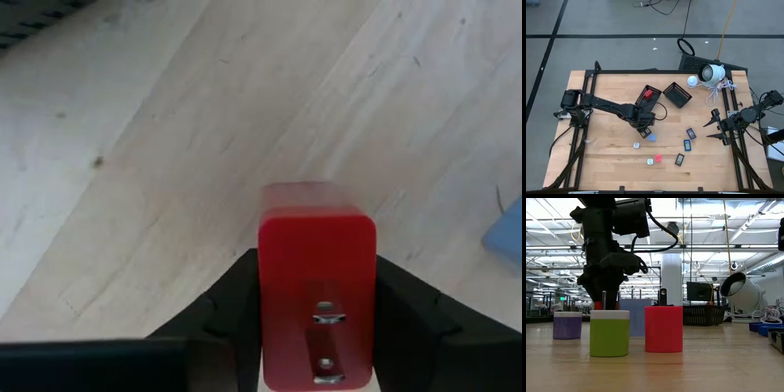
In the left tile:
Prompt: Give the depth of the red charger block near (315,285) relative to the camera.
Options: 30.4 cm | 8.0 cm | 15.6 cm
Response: 8.0 cm

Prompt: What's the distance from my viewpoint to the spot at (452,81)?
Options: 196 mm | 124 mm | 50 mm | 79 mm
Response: 124 mm

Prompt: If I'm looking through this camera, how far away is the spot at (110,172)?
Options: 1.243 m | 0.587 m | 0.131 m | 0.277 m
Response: 0.131 m

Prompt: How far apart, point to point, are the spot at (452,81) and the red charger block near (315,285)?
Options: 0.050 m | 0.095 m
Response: 0.095 m

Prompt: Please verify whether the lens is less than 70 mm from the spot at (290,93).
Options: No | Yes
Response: No

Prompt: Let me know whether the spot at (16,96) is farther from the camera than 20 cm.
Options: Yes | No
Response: No

